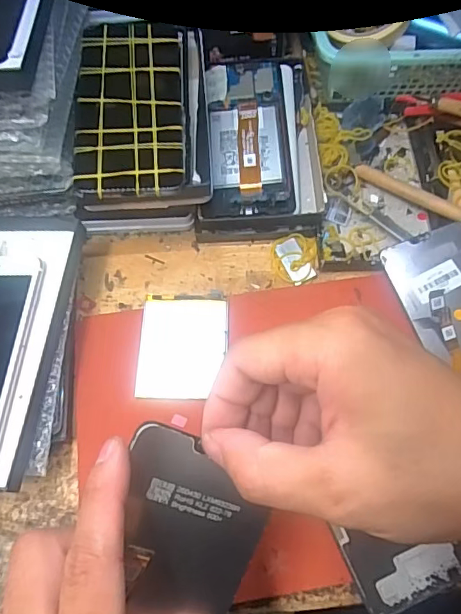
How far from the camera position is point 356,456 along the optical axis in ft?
0.552

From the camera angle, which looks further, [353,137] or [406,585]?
[353,137]

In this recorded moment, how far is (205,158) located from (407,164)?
0.188 m

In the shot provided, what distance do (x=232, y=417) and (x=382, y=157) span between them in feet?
1.053

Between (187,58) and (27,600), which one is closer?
(27,600)

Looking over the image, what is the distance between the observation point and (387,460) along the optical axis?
162mm

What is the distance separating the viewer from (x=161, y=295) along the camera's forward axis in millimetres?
380

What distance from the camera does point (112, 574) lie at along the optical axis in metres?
0.171

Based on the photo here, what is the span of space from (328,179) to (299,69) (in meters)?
0.115

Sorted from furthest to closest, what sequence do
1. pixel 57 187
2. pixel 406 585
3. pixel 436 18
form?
pixel 436 18
pixel 57 187
pixel 406 585

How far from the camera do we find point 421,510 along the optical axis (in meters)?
0.161

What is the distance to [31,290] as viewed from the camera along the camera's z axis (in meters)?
0.347

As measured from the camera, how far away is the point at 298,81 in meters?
0.441

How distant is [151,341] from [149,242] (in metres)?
0.093

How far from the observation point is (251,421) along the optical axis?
8.62 inches

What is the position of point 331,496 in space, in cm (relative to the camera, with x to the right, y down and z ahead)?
(3.5, 6.5, 16.8)

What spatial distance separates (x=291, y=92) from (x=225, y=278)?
0.582ft

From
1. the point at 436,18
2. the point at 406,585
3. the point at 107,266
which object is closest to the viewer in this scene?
the point at 406,585

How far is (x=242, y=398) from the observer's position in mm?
205

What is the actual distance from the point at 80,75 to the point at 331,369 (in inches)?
12.27

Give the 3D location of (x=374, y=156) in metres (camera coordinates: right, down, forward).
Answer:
(0.128, -0.134, 0.439)

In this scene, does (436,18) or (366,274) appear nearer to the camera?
(366,274)

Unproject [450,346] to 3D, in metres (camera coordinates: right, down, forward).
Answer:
(0.160, 0.029, 0.358)
